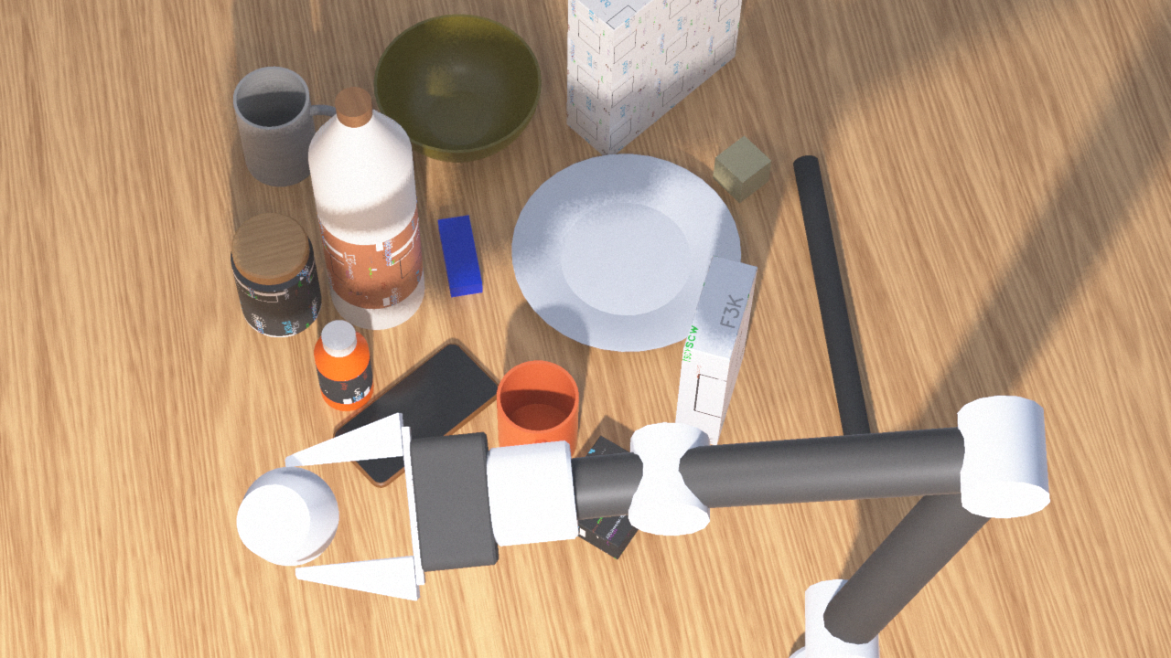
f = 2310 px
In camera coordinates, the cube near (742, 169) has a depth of 7.2 feet.
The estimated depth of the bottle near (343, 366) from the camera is 6.7 feet.
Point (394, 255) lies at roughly 6.7 feet from the camera.
